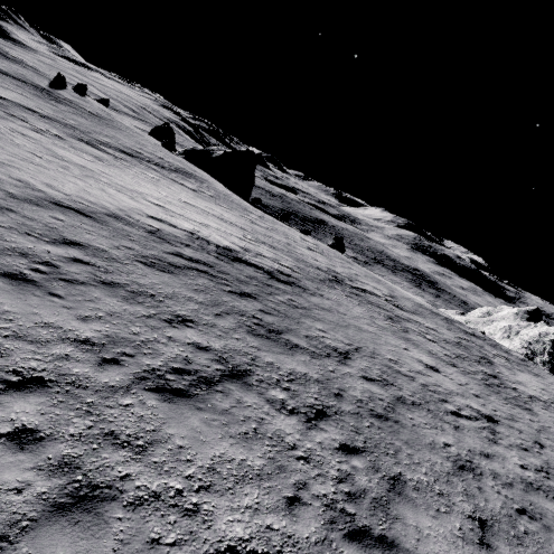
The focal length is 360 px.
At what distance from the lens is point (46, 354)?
643cm

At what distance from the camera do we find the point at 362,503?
6595 mm

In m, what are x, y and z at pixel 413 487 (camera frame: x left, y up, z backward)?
(-2.98, -4.54, -7.68)

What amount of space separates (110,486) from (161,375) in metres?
2.51

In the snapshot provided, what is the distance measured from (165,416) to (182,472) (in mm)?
1103

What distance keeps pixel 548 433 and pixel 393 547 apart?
45.4 feet

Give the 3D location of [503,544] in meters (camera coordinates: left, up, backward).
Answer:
(-4.74, -5.58, -7.32)

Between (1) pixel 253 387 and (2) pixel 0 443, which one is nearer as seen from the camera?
(2) pixel 0 443

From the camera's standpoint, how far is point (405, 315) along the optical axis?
919 inches

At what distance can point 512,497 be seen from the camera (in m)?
9.15

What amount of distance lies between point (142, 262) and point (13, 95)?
26.0m

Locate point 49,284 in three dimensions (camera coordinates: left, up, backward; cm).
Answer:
(498, -16, -830)

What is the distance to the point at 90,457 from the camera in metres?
5.13

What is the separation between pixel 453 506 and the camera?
772cm

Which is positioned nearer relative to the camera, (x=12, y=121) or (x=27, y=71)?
(x=12, y=121)

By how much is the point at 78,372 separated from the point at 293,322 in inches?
307

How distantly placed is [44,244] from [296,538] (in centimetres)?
907

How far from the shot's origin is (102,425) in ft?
18.5

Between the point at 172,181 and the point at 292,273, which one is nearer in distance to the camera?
the point at 292,273

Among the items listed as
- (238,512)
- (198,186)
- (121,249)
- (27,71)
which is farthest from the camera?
(27,71)

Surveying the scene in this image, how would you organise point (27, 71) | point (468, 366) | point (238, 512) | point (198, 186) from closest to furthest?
point (238, 512) < point (468, 366) < point (198, 186) < point (27, 71)

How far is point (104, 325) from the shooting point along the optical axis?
789 centimetres

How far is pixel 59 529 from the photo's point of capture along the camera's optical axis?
13.8 ft
